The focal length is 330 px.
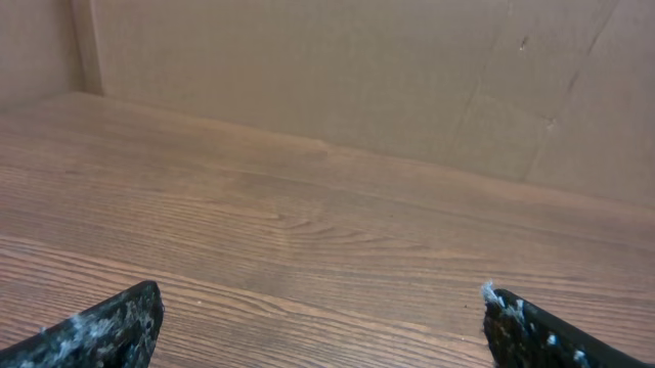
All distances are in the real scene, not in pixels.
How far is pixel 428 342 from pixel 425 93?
1.364ft

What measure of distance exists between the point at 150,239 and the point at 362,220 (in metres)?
0.242

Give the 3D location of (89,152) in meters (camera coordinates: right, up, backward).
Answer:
(-0.339, 0.045, -0.467)

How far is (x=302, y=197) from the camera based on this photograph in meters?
0.448

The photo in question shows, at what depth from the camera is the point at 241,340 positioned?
0.262 metres

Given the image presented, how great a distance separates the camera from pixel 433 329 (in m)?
0.297

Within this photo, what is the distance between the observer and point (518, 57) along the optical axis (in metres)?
0.524

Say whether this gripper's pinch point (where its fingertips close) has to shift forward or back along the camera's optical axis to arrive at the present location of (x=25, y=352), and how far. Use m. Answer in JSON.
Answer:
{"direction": "back", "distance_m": 0.038}

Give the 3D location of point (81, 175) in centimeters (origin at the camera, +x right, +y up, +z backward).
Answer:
(-31.3, 1.2, -41.6)

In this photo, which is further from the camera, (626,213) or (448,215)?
(626,213)

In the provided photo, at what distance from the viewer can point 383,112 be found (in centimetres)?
59.5

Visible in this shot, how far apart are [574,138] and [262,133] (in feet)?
1.809

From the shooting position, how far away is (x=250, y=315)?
0.283 meters

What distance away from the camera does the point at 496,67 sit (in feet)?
1.753

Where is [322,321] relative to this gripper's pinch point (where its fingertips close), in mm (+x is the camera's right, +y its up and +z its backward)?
(-4, -86, -194)

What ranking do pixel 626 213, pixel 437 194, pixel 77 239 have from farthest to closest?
pixel 626 213, pixel 437 194, pixel 77 239

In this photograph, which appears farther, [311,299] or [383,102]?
[383,102]

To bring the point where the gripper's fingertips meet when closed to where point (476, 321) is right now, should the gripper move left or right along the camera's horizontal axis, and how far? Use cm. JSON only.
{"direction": "right", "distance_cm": 14.1}

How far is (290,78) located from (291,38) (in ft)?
0.215

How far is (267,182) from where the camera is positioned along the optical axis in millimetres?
468

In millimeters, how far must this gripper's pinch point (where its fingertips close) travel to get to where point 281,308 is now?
217

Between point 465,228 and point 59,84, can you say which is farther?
point 59,84

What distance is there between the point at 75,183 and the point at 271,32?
36.4cm

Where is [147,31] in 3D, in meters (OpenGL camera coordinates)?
(-0.318, 0.270, -0.579)

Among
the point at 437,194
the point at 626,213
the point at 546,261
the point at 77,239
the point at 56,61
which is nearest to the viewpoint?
the point at 77,239

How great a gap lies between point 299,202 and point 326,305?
0.163 metres

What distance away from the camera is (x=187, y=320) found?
0.886 feet
